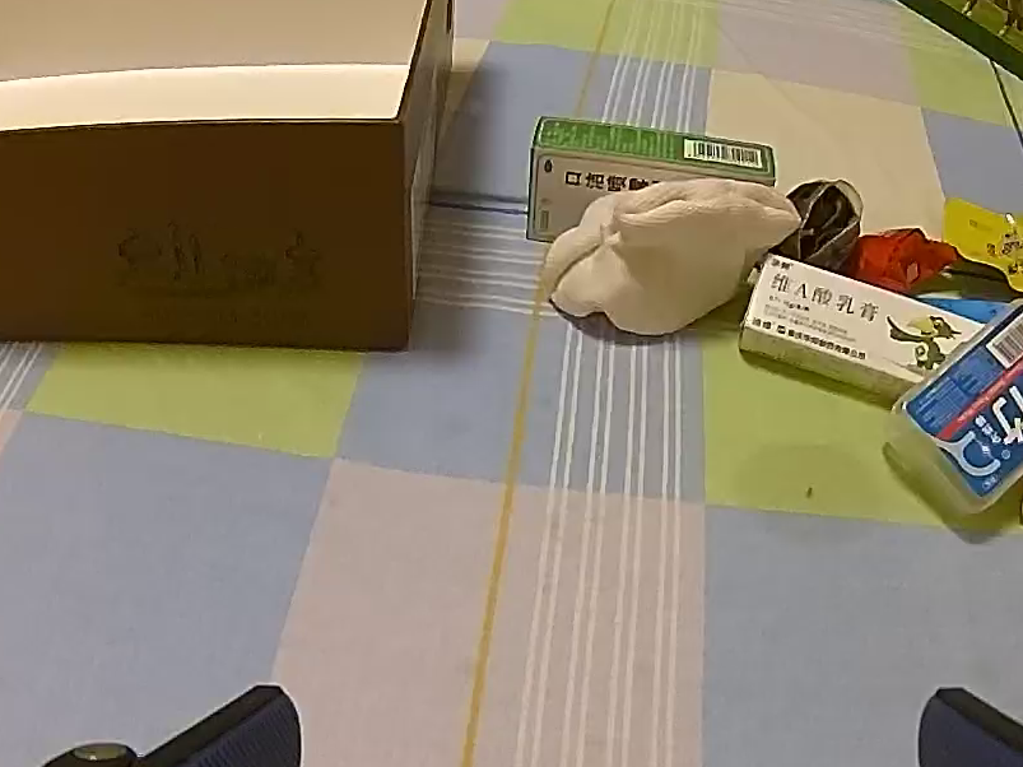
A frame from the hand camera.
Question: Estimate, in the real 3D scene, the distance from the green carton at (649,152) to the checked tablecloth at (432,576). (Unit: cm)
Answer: around 21.8 cm

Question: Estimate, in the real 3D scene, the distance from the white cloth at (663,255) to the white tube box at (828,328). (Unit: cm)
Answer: around 7.6 cm

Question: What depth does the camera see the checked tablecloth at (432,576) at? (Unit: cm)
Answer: around 32.5 cm

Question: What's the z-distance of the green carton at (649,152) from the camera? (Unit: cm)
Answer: around 41.7 cm

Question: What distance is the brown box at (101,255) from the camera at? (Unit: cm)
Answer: around 33.4 cm

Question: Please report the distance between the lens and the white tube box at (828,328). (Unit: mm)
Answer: around 391 mm

